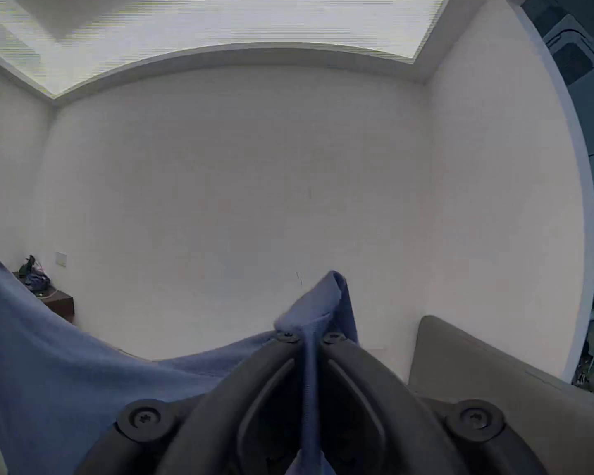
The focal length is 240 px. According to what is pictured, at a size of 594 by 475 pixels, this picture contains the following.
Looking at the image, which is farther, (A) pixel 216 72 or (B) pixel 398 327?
(A) pixel 216 72

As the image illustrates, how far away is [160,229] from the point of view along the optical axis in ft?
3.910

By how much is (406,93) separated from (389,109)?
173mm

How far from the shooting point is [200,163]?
3.904ft

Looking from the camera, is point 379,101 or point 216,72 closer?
point 379,101

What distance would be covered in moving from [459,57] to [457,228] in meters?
0.919

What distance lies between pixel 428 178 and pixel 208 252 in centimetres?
121.0

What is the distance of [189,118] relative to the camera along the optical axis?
121.5 centimetres

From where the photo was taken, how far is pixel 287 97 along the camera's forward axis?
1160 millimetres

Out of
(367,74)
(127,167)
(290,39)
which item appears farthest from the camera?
(127,167)

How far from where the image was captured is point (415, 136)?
3.551 ft

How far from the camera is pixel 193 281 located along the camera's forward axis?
1160mm

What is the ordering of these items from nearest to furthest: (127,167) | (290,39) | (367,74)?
(290,39) < (367,74) < (127,167)

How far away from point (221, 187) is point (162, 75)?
1056 mm

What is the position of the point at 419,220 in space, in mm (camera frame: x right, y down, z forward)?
(615, -82, 1073)

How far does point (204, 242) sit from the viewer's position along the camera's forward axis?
1.165 meters

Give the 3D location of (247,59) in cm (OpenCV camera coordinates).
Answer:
(-31.9, -107.5, 114.0)

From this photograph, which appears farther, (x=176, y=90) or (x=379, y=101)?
(x=176, y=90)

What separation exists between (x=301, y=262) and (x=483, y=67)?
126.6 cm

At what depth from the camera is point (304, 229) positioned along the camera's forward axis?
1.124 meters

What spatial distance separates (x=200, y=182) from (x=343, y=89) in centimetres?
94.6

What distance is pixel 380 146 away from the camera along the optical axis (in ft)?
3.611

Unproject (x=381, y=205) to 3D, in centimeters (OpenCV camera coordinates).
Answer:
(41.4, -15.5, 109.4)
